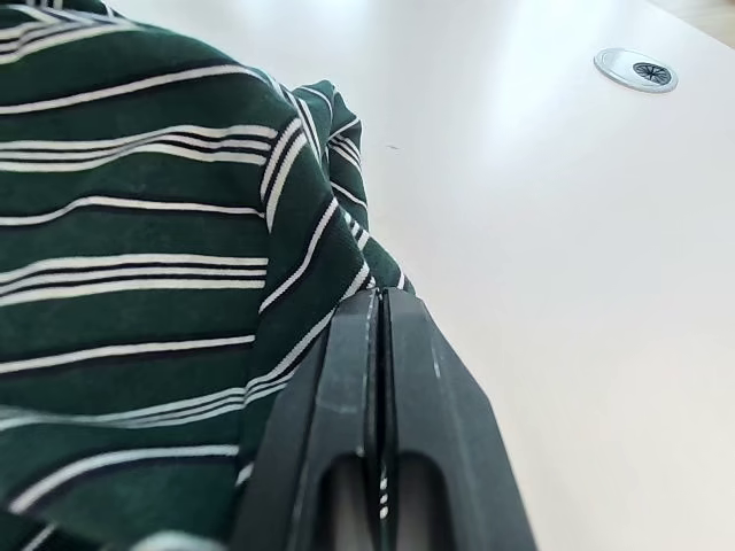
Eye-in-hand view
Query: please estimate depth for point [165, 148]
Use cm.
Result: 12.1
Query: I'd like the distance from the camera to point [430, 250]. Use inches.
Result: 6.5
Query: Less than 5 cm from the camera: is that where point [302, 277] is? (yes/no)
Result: no
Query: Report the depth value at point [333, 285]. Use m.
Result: 0.101
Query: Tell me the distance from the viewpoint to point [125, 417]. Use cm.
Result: 10.4
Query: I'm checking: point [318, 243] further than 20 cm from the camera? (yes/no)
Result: no
